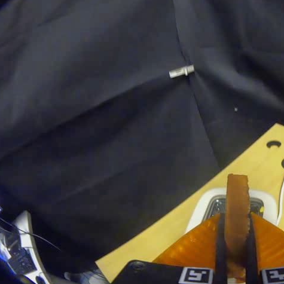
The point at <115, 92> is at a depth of twenty-eight inches.
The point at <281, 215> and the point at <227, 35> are twenty-six inches apart.
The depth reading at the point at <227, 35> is twenty-two inches.
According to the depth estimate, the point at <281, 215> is thirteen inches from the camera.
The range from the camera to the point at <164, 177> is thirty-seven inches.
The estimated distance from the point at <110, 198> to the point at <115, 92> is twenty inches.
